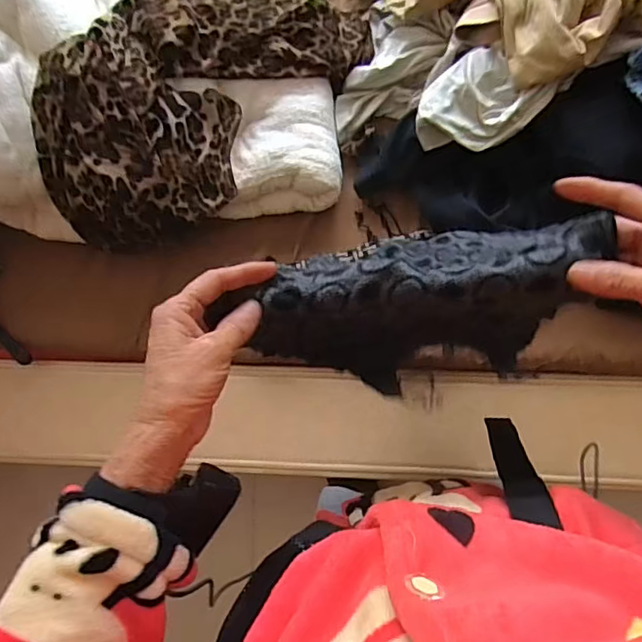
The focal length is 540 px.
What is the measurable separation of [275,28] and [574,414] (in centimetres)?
78.9

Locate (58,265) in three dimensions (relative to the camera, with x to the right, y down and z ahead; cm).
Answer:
(-47.5, -9.9, 102.0)

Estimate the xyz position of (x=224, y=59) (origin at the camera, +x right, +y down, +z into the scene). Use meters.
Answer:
(-0.150, -0.411, 0.896)

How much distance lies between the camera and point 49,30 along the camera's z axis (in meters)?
0.839

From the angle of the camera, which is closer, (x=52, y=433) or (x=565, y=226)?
(x=565, y=226)

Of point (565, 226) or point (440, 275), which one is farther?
point (565, 226)

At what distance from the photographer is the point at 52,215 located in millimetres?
962

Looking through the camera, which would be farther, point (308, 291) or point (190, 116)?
point (190, 116)

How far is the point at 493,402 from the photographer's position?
0.922 metres

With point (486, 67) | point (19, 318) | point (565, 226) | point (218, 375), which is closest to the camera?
point (218, 375)

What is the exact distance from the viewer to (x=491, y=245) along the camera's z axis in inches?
23.51

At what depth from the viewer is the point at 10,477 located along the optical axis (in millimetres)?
1862

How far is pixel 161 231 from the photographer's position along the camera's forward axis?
2.965 ft

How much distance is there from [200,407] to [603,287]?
264 millimetres

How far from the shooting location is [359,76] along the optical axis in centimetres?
93.1

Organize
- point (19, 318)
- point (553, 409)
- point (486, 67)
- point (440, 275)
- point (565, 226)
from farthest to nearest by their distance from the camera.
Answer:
point (19, 318) → point (553, 409) → point (486, 67) → point (565, 226) → point (440, 275)

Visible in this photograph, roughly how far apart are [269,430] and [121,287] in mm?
413

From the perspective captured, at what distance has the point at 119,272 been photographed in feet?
3.435

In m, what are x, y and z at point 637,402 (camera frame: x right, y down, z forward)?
(0.505, 0.131, 0.841)

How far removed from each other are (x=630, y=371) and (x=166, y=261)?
2.623 feet

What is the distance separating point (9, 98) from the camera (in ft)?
2.792

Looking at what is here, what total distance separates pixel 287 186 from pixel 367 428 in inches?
16.73

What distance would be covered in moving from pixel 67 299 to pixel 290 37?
1.988 feet
